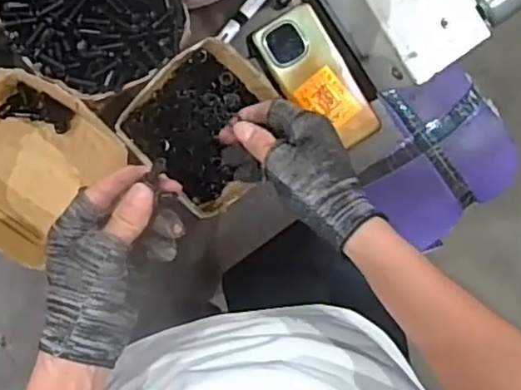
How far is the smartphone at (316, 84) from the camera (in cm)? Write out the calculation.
Edges: (276, 18), (353, 147)
Actual span parallel to the image plane ~ 16.6 cm
Span in pixels = sqrt((353 - 276)**2 + (147 - 18)**2) = 150 px
Focal length ~ 630 px
Distance from the camera = focal length * actual span / span in pixels = 630 * 16.6 / 150 = 69.7 cm
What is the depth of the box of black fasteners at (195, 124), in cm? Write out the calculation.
Edges: (245, 59), (141, 163)
Actual span parallel to the image plane ~ 14.9 cm
Span in pixels = sqrt((245 - 141)**2 + (163 - 59)**2) = 147 px
Distance from the camera = focal length * actual span / span in pixels = 630 * 14.9 / 147 = 63.9 cm
